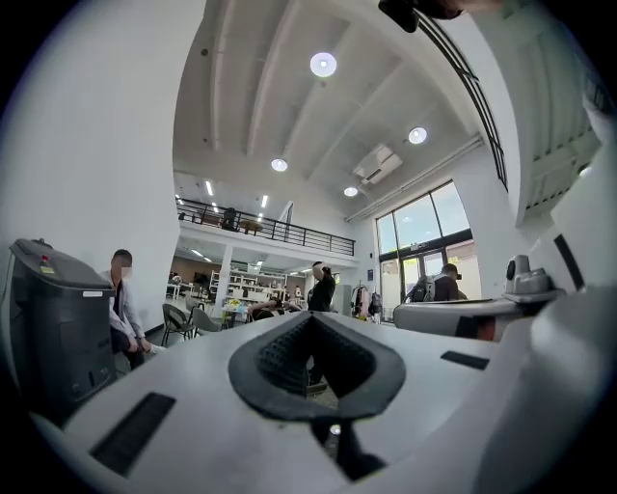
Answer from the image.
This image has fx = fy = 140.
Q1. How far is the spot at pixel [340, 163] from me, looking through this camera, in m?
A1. 4.80 m.

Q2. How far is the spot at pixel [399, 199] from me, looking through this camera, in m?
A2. 4.61 m.

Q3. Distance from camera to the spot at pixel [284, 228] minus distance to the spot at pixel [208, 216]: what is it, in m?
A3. 1.27 m.

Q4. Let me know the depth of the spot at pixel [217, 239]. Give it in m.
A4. 3.91 m.

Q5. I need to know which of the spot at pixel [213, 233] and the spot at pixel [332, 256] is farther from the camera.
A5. The spot at pixel [332, 256].

